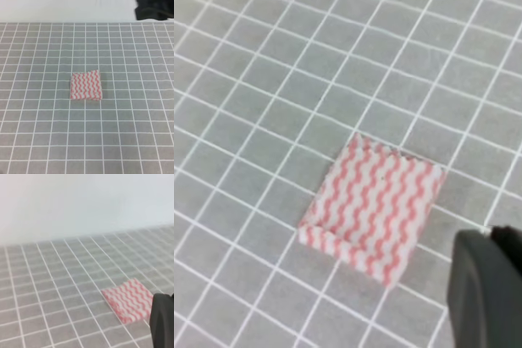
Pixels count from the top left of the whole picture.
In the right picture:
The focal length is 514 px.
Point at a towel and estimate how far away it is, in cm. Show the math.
Location: (375, 208)
Opposite edges: (343, 262), (402, 155)
Apparent size = sqrt((402 - 343)^2 + (262 - 155)^2) = 122 px
Actual size ≈ 11.4 cm
Depth = focal length * actual size / apparent size = 514 * 11.4 / 122 = 48.0 cm
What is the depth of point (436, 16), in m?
0.540
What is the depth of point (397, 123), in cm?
49.9
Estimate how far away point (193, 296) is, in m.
0.470
